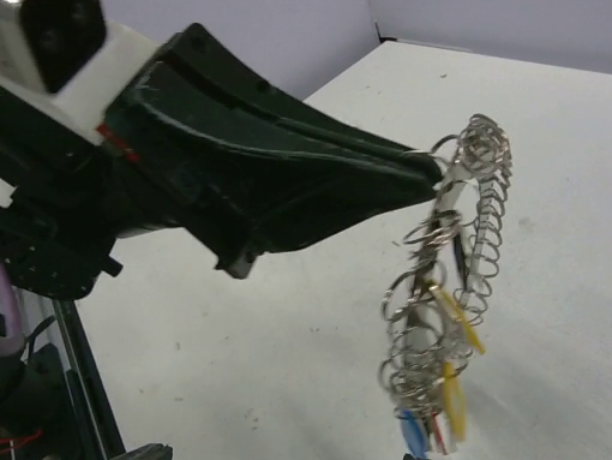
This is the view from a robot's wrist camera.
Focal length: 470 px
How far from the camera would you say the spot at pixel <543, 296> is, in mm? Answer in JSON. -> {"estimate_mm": 398}
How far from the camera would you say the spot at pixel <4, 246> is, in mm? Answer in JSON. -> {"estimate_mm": 260}
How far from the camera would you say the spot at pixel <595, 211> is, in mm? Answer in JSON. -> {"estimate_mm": 435}
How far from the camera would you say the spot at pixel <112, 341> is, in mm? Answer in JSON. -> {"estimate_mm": 560}
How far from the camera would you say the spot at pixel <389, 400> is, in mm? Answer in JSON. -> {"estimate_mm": 383}
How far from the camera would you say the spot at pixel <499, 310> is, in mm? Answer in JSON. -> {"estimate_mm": 402}
